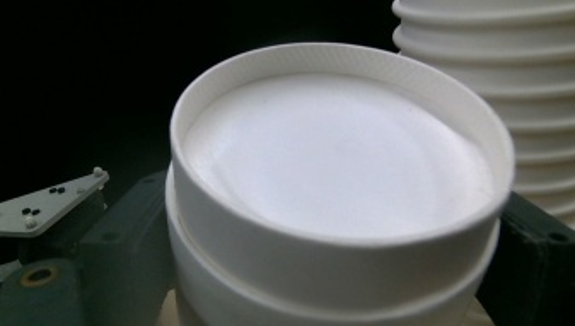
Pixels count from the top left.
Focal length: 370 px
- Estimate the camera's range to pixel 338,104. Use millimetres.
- 87 millimetres.
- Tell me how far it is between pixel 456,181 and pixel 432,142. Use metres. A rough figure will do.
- 0.01 metres.
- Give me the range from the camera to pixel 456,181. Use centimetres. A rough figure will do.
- 7 centimetres.
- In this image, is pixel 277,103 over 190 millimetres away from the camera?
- No.
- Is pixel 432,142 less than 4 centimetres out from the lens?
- No.
